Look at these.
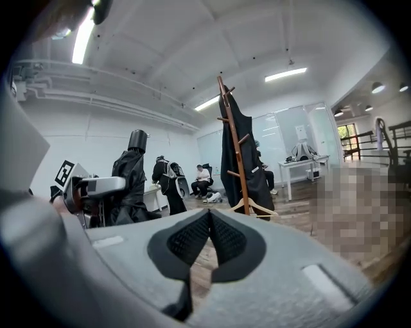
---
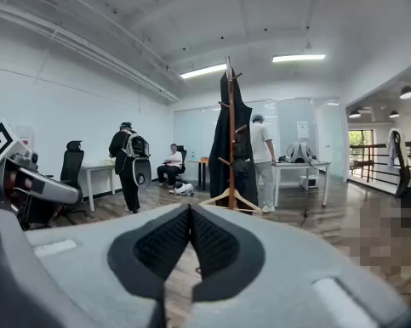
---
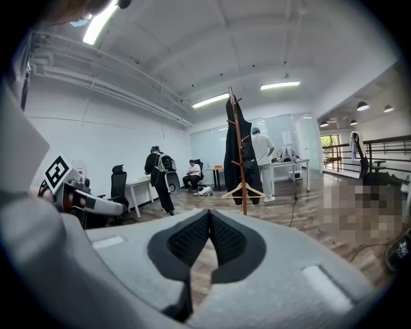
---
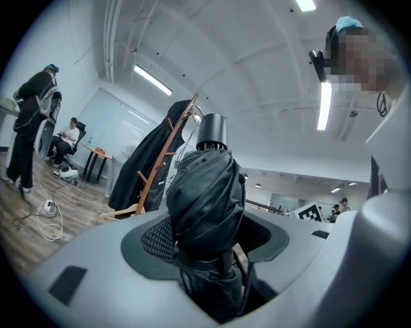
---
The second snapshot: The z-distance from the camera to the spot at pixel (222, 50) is 261 cm.
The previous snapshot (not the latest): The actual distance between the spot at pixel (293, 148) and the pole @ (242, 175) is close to 356 cm.
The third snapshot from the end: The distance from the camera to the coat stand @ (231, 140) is 86 cm.
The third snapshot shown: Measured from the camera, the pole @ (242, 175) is 86 cm away.
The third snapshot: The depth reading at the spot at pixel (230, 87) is 86 cm.
